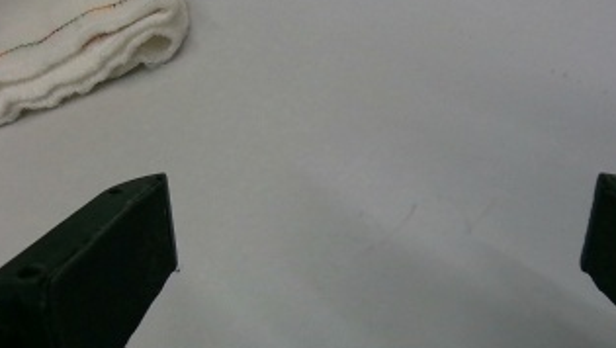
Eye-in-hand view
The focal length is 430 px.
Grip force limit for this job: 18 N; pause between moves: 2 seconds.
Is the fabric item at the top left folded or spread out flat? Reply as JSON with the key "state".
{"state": "folded"}
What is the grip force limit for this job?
The grip force limit is 18 N.
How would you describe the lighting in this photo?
Dim and soft
What is the distance between the camera and the cloth at 42,32? In cm, please. Roughly is fine. Format: JSON
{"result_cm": 24}
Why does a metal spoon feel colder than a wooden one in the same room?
Metal conducts heat away from your hand faster than wood does.
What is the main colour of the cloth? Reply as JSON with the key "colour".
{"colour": "white"}
